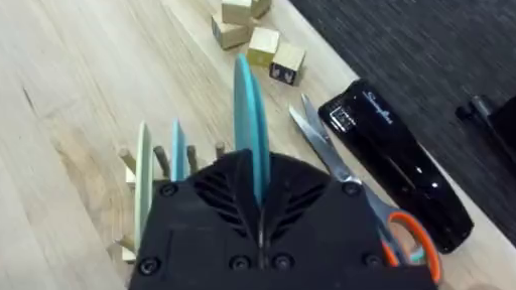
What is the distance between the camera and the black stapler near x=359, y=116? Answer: About 0.347 metres.
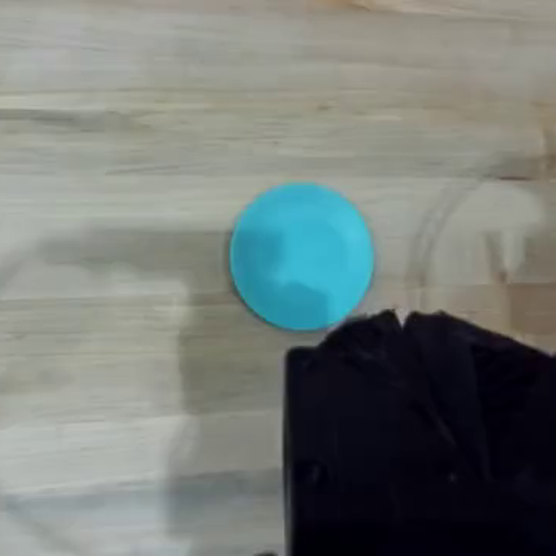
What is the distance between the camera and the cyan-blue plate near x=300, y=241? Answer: About 0.445 metres.
